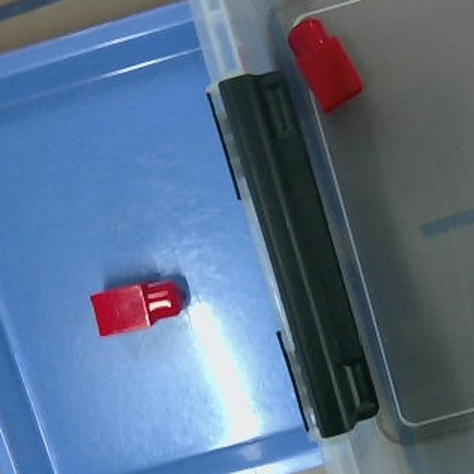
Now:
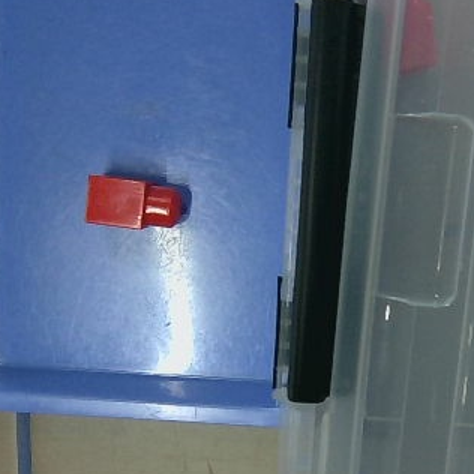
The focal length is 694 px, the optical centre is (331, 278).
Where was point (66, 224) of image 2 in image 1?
[85, 344]
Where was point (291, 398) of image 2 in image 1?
[323, 435]
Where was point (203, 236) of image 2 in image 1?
[209, 312]
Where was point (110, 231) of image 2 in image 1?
[126, 337]
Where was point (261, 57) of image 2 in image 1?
[205, 137]
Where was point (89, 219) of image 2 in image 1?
[103, 333]
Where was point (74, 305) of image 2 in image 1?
[116, 413]
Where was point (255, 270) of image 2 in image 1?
[266, 327]
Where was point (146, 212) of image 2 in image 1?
[150, 309]
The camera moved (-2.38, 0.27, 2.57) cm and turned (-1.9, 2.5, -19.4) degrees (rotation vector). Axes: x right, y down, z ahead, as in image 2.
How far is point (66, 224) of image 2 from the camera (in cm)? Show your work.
In image 1: (85, 344)
Lens distortion: small
With the camera's turn undone = (85, 344) rotated by (1.9, -2.5, 19.4) degrees = (47, 230)
Shift in x = 47 - 66 = -19 px
Pixels from centre = 47 - 331 = -284 px
Depth = (focal length * move right - pixels from centre * move ahead) / shift = (694 * (-2.38) - (-284) * 2.57) / (-19) = (-1651.72 - (-729.88)) / (-19) = -921.84 / (-19) = 48.5 cm
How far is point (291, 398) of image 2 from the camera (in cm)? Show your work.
In image 1: (323, 435)
Lens distortion: small
With the camera's turn undone = (323, 435) rotated by (1.9, -2.5, 19.4) degrees = (246, 395)
Shift in x = 246 - 291 = -45 px
Pixels from centre = 246 - 331 = -85 px
Depth = (focal length * move right - pixels from centre * move ahead) / shift = (694 * (-2.38) - (-85) * 2.57) / (-45) = (-1651.72 - (-218.45)) / (-45) = -1433.27 / (-45) = 31.9 cm
